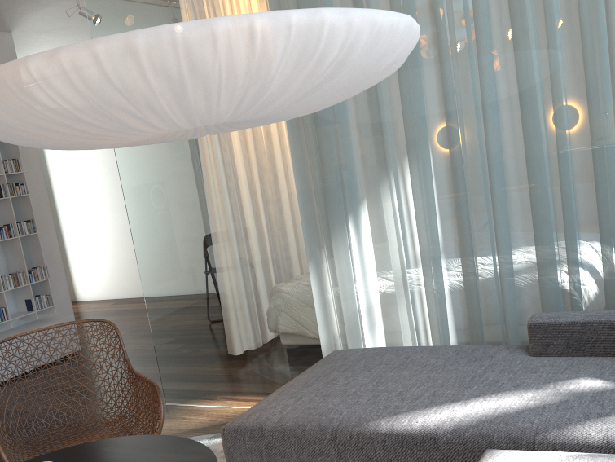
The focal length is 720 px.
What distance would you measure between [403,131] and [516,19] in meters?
0.64

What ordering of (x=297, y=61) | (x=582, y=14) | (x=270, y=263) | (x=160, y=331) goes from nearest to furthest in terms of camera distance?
1. (x=297, y=61)
2. (x=582, y=14)
3. (x=270, y=263)
4. (x=160, y=331)

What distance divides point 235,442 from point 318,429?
0.35 metres

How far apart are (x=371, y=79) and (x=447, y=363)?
1.17 metres

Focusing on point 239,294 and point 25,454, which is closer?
point 25,454

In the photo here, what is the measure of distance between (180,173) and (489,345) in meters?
1.84

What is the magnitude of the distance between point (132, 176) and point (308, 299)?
1.27 metres

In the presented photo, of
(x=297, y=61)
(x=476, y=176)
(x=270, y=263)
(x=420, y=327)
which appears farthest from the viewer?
(x=270, y=263)

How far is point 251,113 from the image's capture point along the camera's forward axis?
2077mm

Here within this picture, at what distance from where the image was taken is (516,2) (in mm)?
2975

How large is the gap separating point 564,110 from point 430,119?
551 mm

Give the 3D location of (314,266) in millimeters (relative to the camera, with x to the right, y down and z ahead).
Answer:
(36, 176, 3607)

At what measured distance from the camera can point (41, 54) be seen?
1.70 metres

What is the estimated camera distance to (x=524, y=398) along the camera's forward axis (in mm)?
2306

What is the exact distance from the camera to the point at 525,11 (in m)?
2.96

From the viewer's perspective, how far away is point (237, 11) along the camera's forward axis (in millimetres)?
3581

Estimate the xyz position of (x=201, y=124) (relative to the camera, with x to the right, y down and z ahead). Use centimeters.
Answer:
(-30, -30, 207)

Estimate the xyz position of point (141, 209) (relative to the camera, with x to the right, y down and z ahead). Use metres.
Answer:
(-0.95, -0.12, 4.09)

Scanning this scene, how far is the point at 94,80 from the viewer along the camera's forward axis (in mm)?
1697

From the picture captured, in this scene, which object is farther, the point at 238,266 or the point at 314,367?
the point at 238,266

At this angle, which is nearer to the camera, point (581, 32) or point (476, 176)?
point (581, 32)

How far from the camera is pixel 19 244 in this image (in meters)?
5.84

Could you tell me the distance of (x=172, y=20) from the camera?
12.4 feet
